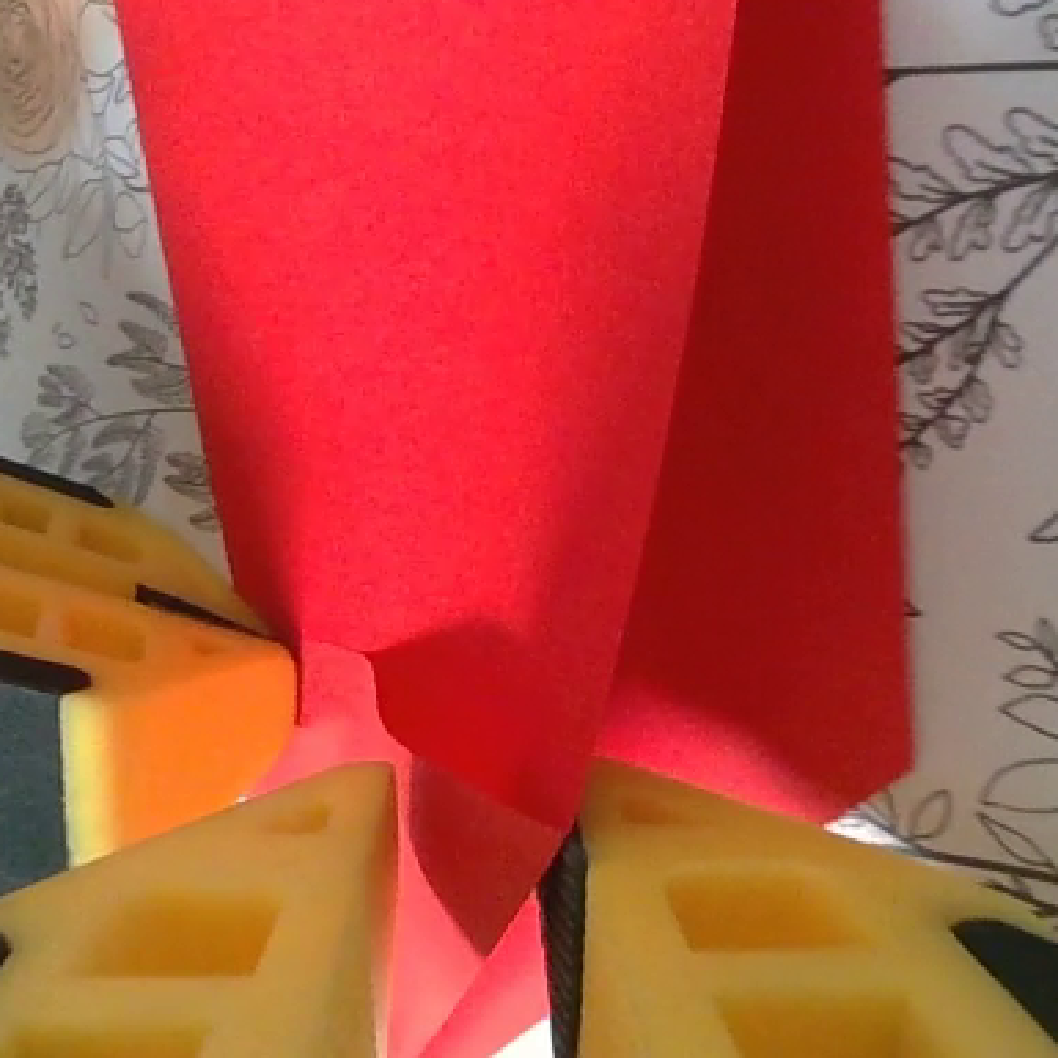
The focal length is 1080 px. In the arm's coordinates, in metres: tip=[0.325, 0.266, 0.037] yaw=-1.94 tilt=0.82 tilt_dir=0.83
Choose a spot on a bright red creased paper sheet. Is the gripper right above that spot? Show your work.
Bright red creased paper sheet: pixel (498, 20)
Spot straight below the gripper: (596, 737)
Error right in the picture ≈ -0.013 m
Error up in the picture ≈ 0.069 m
Picture right, in the arm's axes = (cos(yaw), sin(yaw)) = (cos(-1.94), sin(-1.94)) = (-0.361, -0.933)
Picture up, in the arm's axes = (-sin(yaw), cos(yaw)) = (0.933, -0.361)
Move = error right × picture right + error up × picture up = -0.013 × (-0.361, -0.933) + 0.069 × (0.933, -0.361) = (0.069, -0.013) m
Target = tip + move = (0.325, 0.266) + (0.069, -0.013) = (0.394, 0.253) m
Distance to move = √(0.069² + (-0.013)²) = 0.070 m
Lined up (within 0.02 m)? 0.070 ≥ 0.02, so no
